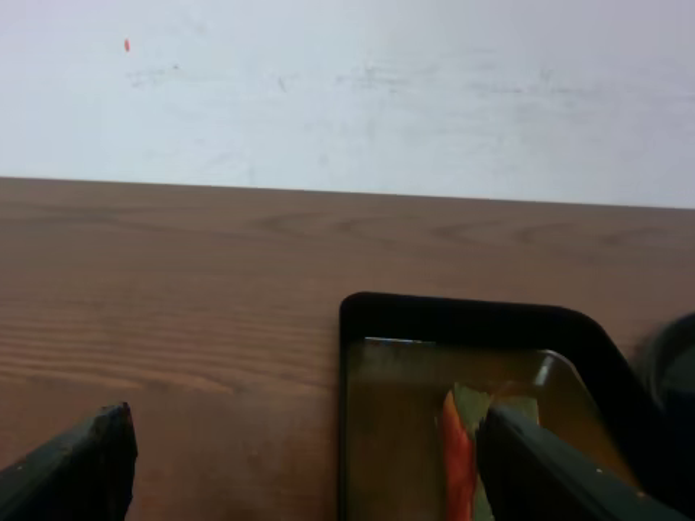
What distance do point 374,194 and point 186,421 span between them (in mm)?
402

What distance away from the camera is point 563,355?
1.202 ft

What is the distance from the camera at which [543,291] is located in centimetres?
45.7

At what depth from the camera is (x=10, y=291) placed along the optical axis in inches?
14.72

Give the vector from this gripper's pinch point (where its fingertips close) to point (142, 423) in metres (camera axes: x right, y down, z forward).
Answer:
(-0.118, 0.067, 0.185)

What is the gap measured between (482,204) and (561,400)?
13.20 inches

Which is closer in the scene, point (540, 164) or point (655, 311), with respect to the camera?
point (655, 311)

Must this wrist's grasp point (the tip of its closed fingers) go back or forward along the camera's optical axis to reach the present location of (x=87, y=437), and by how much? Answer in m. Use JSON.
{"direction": "back", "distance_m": 0.021}

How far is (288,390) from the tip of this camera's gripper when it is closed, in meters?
0.230

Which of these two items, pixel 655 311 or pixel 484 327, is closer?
pixel 484 327

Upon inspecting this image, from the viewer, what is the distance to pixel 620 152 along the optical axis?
2.013 ft

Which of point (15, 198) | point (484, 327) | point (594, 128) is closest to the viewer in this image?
point (484, 327)

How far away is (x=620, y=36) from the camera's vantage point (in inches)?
21.26

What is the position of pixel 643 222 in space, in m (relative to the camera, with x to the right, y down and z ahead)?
(0.368, -0.048, 0.616)

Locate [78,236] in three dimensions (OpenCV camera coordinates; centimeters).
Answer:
(-27.7, -2.5, 46.1)

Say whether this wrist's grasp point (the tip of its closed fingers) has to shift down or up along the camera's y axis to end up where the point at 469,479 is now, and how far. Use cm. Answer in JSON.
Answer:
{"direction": "down", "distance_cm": 8.3}

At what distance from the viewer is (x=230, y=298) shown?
1.306 ft

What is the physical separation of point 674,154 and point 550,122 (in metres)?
0.172

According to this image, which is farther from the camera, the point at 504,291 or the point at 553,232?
the point at 553,232

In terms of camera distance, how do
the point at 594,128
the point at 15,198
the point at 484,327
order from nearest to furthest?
the point at 484,327
the point at 15,198
the point at 594,128

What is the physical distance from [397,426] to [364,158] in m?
0.371

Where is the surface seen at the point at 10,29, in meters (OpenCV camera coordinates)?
(-0.370, -0.254, 0.482)

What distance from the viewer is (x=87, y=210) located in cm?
50.9

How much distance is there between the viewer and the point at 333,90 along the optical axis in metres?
0.542

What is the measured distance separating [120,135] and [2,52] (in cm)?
14.9

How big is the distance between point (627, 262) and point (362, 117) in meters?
0.330

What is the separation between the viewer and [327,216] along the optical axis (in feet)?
1.812
